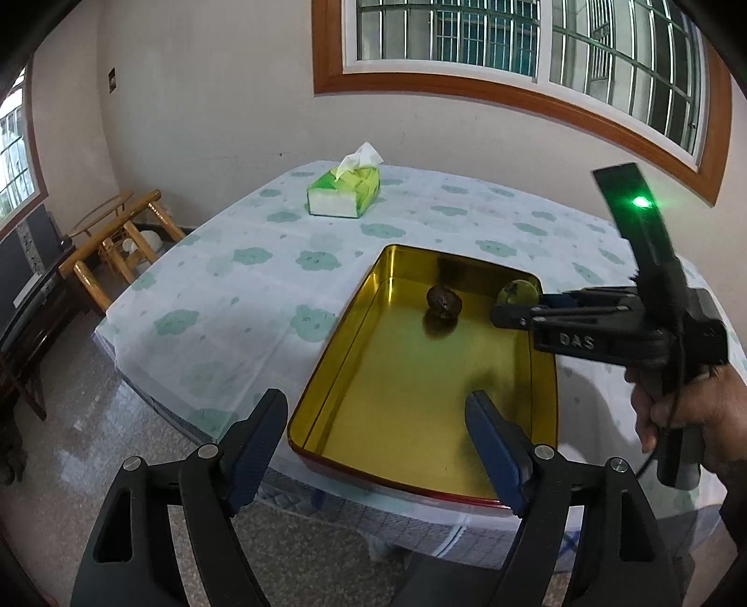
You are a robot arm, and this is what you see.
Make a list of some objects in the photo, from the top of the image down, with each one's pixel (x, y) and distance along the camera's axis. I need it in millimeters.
- green tissue box: [350, 195]; 438 mm
- dark brown round fruit: [443, 302]; 279 mm
- gold rectangular tray: [383, 403]; 230 mm

